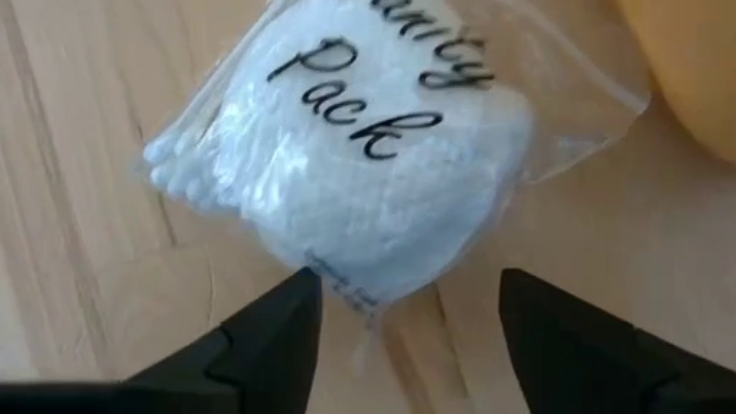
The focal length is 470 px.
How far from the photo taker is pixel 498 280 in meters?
0.127

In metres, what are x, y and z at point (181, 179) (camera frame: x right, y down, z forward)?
(-0.042, -0.006, 0.105)

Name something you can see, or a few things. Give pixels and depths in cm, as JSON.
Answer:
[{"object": "light wooden tabletop", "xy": [29, 169], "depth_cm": 13.8}]

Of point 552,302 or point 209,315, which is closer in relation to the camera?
point 552,302

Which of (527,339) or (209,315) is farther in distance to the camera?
(209,315)

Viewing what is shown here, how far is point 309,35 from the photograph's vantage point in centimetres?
9.9

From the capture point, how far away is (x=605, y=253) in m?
0.124

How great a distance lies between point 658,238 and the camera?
123 millimetres

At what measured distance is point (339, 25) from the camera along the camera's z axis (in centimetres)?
9.9

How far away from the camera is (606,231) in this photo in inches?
4.90

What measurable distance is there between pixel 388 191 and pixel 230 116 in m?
0.038

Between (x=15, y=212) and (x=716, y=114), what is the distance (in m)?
0.187

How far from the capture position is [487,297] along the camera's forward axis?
127mm

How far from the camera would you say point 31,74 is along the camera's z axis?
13.8cm

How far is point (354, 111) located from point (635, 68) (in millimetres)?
81

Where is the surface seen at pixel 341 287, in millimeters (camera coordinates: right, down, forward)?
(-6, 17, 100)

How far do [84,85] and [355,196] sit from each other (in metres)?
0.096
